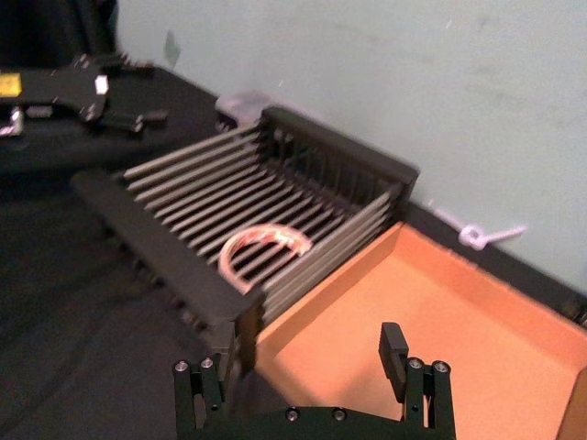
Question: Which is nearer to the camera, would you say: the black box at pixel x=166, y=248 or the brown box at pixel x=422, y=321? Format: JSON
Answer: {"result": "black box"}

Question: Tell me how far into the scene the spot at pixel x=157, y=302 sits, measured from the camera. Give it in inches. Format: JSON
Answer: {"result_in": 12.8}

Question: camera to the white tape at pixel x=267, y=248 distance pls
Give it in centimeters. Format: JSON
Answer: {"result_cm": 38.4}

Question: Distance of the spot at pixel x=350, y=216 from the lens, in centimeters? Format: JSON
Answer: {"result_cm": 42.6}

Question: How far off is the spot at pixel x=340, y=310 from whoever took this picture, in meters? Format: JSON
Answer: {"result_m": 0.333}

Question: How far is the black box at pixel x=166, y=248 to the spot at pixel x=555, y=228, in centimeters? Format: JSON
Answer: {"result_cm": 37.5}

